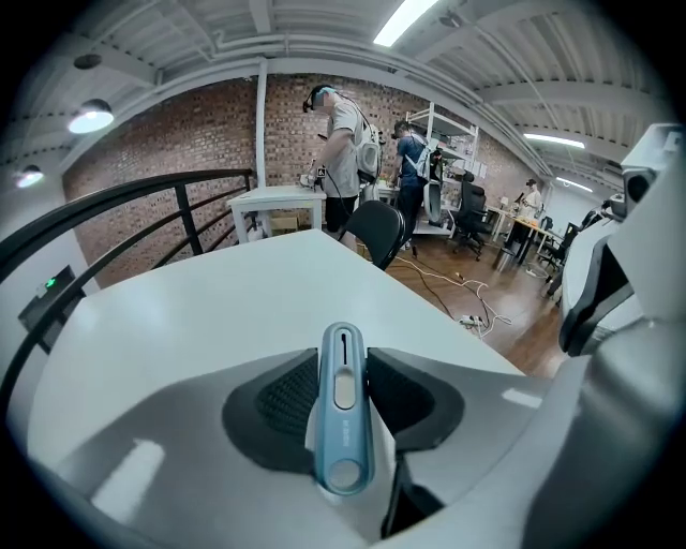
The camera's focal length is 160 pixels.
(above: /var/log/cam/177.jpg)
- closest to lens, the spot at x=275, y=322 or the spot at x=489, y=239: the spot at x=275, y=322
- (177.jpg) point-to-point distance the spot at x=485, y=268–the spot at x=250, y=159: 371 cm
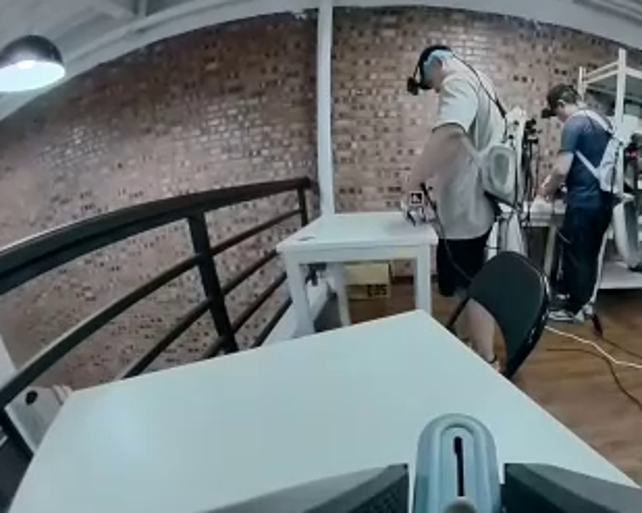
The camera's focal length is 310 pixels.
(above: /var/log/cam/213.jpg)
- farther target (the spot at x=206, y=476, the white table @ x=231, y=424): the white table @ x=231, y=424
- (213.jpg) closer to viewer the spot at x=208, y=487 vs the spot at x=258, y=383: the spot at x=208, y=487
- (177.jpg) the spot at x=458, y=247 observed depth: 233 cm
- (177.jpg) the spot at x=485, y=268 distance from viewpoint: 188 cm
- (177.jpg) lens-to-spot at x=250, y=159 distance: 186 cm
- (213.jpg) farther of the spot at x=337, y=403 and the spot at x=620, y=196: the spot at x=620, y=196
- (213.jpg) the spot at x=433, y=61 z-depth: 136 cm
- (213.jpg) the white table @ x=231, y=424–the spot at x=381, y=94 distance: 272 cm
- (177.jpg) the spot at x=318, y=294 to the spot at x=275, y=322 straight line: 6 cm
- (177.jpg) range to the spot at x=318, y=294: 20 cm
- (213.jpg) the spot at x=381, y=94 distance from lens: 255 cm
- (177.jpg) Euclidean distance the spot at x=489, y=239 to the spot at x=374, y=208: 404 cm
